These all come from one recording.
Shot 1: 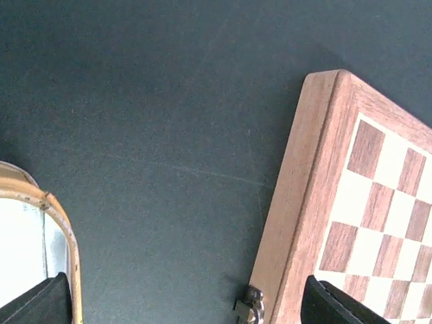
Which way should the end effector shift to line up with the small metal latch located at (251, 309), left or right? right
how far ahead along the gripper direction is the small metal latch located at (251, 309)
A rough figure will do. 68 mm
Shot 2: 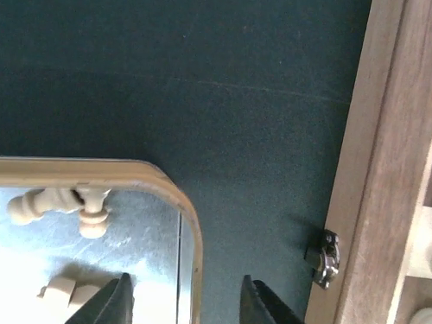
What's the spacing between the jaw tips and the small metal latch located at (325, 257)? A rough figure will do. 81 mm
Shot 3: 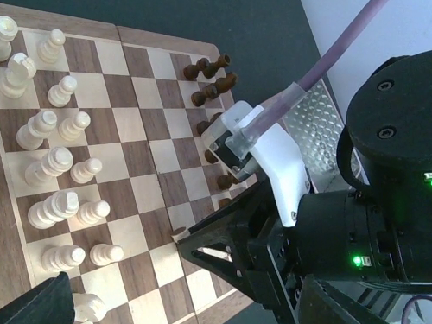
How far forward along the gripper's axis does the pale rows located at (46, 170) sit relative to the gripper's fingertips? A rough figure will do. 113 mm
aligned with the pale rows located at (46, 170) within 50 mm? no
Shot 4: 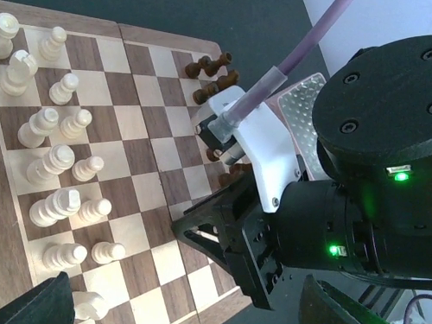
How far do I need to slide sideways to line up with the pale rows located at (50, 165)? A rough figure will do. left: 82 mm
